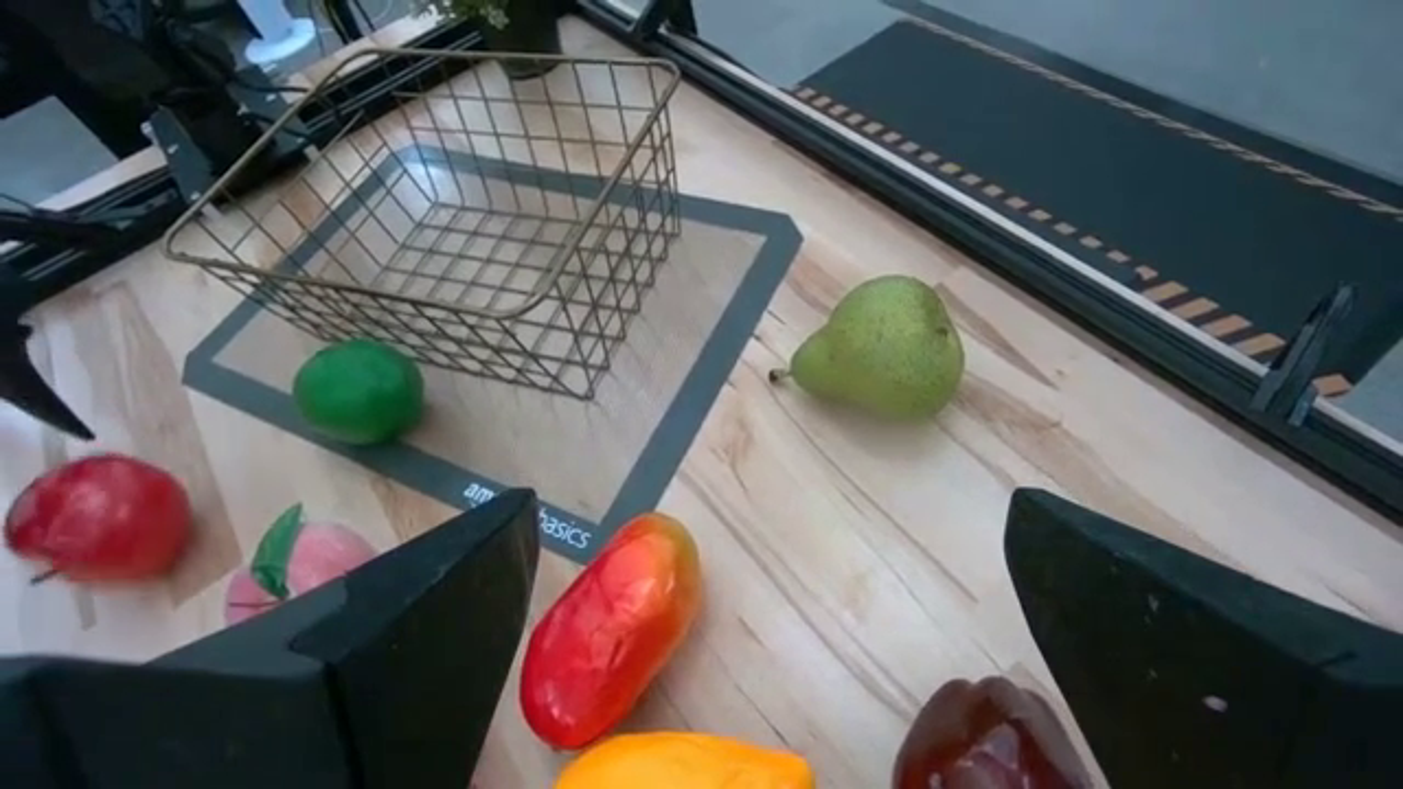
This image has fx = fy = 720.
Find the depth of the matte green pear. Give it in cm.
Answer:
37.6 centimeters
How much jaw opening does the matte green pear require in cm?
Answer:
7.7 centimeters
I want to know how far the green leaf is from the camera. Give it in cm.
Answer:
34.8 centimeters
